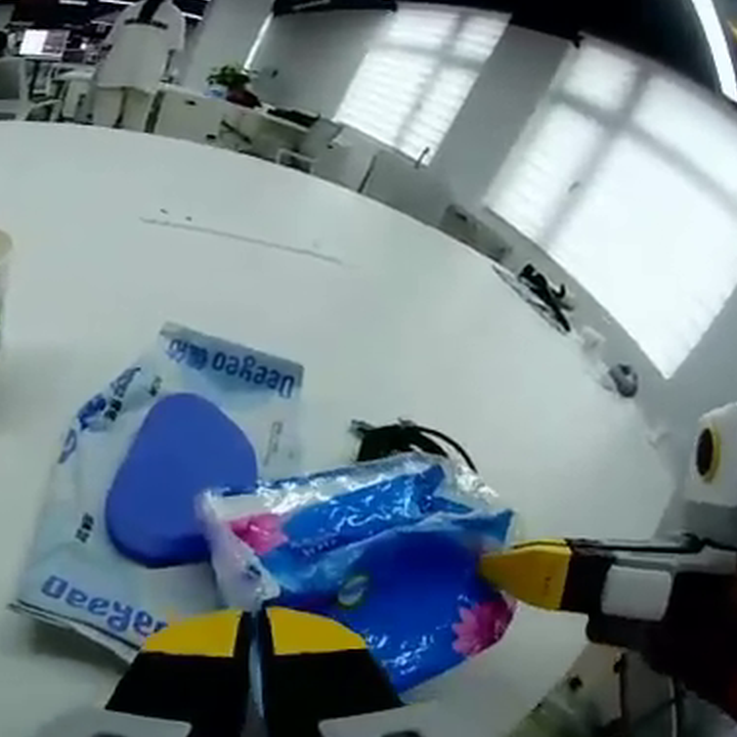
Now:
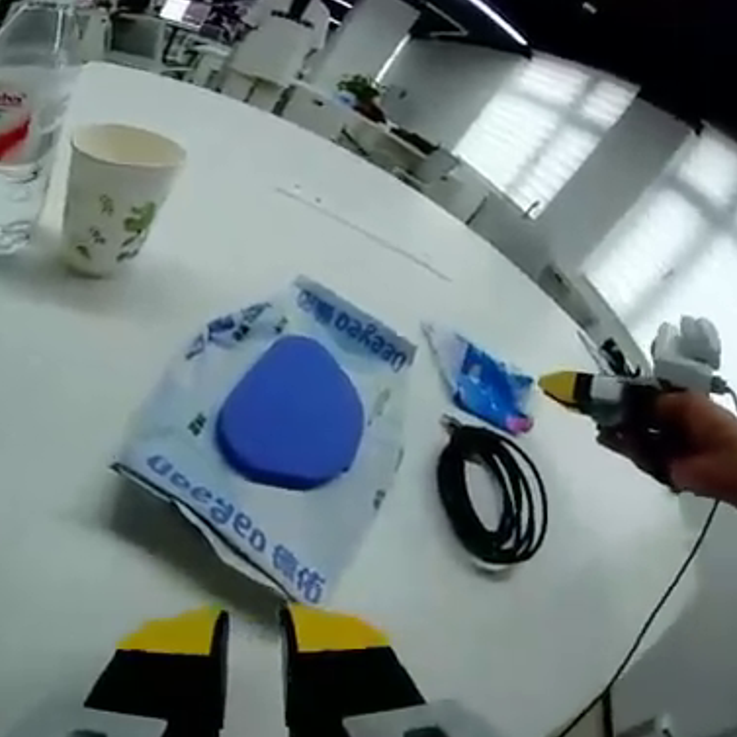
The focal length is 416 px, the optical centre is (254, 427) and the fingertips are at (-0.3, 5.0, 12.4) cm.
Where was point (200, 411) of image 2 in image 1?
[85, 513]
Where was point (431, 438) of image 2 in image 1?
[339, 452]
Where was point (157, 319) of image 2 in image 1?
[30, 419]
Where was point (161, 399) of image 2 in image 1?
[44, 518]
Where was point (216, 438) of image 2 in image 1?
[106, 536]
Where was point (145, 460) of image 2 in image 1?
[40, 588]
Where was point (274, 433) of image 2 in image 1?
[164, 509]
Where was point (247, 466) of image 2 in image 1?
[142, 555]
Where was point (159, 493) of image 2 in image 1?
[57, 620]
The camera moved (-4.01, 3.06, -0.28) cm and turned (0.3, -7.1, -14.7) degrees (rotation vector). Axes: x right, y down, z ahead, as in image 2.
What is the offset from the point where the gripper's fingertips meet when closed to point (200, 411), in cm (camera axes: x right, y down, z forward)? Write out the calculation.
Match in image 1: (85, 513)
Lens distortion: too large to triangulate
Depth ≈ 19.9 cm
Right of the camera = (x - centre x) × depth / focal length = (200 - 254) × 19.9 / 416 = -2.6 cm
Down from the camera = (y - centre y) × depth / focal length = (411 - 427) × 19.9 / 416 = -0.8 cm
From the fingertips = (right, down, depth) - fingertips = (-2.6, -0.8, 19.9) - (-0.3, 5.0, 12.4) = (-2.3, -5.8, 7.5) cm
Between the fingers? no
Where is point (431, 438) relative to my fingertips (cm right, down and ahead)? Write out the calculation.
Match in image 1: (339, 452)
Lens distortion: too large to triangulate
Depth ≈ 28.5 cm
Right of the camera ≈ 12.9 cm
Down from the camera ≈ 0.8 cm
From the fingertips = (right, down, depth) - fingertips = (12.9, 0.8, 28.5) - (-0.3, 5.0, 12.4) = (13.2, -4.2, 16.1) cm
Between the fingers? no
